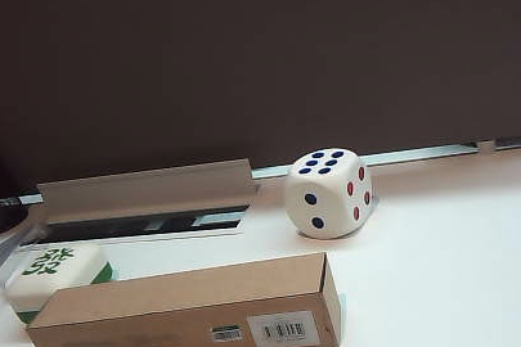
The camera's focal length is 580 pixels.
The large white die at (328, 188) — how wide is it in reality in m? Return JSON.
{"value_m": 0.104}
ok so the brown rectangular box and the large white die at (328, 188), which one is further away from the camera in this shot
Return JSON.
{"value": "large white die"}
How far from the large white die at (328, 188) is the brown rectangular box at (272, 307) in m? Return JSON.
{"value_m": 0.190}
